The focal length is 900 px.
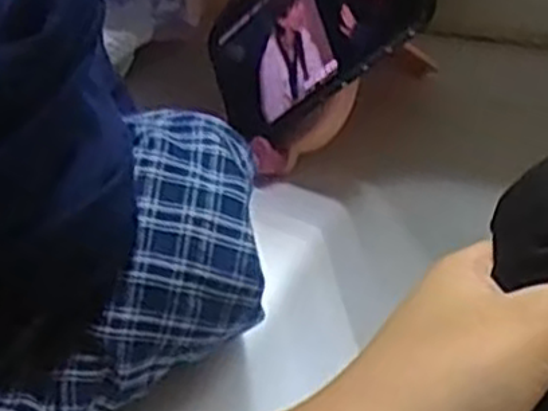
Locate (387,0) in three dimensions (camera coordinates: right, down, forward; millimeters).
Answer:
(51, -92, 406)

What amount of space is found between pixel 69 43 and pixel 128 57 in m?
0.231

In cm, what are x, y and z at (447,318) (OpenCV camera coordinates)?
(5.0, 3.3, 25.4)

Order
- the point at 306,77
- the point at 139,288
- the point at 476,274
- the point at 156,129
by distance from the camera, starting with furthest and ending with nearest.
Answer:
the point at 306,77 → the point at 156,129 → the point at 139,288 → the point at 476,274

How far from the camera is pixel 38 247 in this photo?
12.56 inches

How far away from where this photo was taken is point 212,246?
1.116ft

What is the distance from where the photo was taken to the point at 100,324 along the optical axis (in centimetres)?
32.8

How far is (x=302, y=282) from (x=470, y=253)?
0.541ft

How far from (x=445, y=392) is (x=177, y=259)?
132 millimetres

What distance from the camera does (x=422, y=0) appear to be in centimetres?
39.9

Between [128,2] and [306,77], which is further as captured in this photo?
[128,2]

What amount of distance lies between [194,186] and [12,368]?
0.094 meters

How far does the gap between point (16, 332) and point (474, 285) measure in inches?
6.57

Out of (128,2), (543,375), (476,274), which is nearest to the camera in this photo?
(543,375)

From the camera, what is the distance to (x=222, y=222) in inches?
13.51

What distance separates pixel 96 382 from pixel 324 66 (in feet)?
0.642

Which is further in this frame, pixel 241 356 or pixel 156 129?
pixel 241 356

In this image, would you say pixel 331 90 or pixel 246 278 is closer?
pixel 246 278

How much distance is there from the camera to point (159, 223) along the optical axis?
33.7 cm

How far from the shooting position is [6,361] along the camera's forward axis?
0.333m

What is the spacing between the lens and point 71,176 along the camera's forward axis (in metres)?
0.316

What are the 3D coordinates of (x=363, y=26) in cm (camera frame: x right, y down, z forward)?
(4.2, -8.4, 42.2)

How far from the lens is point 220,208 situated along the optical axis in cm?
34.6
